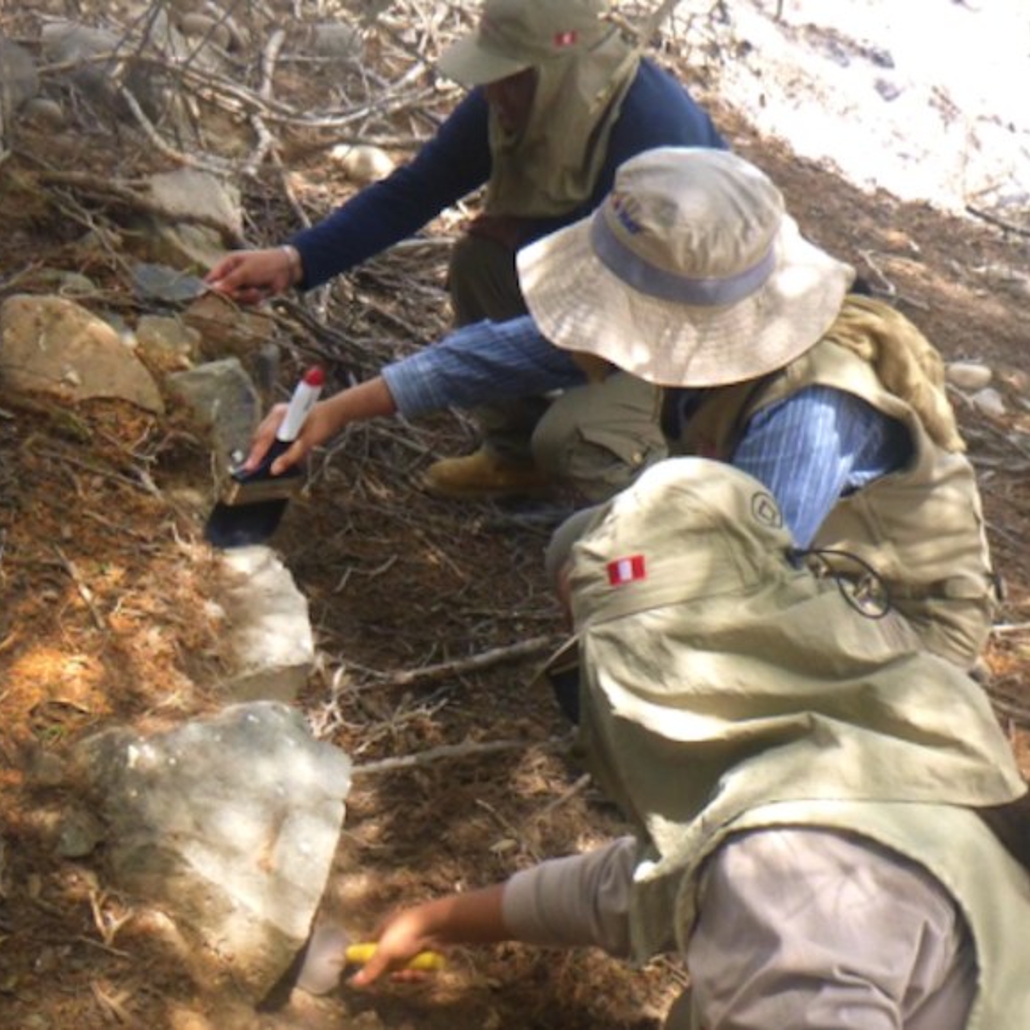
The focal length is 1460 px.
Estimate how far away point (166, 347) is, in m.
3.21
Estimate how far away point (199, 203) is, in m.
3.65
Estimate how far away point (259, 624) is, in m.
2.84
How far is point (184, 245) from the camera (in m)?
3.50
